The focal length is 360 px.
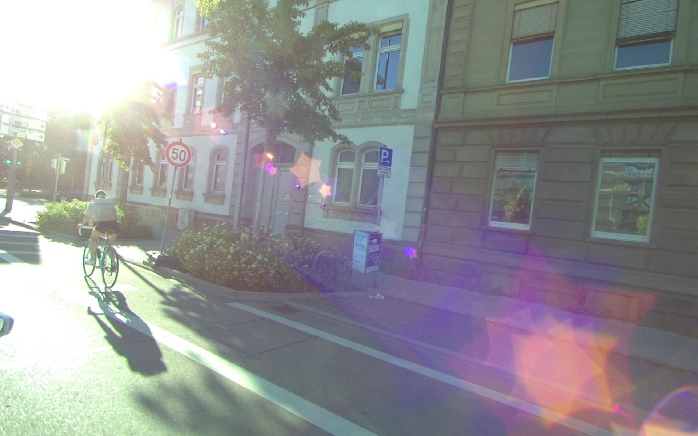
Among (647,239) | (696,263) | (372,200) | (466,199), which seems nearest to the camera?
(696,263)

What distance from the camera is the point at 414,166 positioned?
10510 mm

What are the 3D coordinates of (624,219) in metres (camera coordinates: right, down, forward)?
(6.08, -0.17, 7.96)

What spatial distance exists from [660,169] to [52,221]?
55.6 feet

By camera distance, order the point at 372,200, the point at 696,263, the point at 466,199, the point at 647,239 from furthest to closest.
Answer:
1. the point at 372,200
2. the point at 466,199
3. the point at 647,239
4. the point at 696,263

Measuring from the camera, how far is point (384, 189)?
11.0 m

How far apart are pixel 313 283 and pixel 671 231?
24.4ft

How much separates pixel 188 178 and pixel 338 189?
957 centimetres

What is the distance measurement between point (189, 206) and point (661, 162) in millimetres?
17136

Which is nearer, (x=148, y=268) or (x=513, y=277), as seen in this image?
(x=148, y=268)

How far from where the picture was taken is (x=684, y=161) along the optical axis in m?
7.25

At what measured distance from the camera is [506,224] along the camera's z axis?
30.4ft

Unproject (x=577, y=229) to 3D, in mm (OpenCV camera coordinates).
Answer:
(5181, 30, 8206)

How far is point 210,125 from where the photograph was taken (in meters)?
16.5

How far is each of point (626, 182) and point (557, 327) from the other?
3865mm

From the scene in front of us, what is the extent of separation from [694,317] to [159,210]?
20353mm

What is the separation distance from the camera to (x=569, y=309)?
7928mm

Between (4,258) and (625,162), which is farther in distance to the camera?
(625,162)

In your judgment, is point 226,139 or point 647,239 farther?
point 226,139

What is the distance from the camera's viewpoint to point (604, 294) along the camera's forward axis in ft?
25.8

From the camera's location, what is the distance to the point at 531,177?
29.6 feet

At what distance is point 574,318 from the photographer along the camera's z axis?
293 inches

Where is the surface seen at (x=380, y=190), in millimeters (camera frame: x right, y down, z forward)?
(932, -1121, 11254)
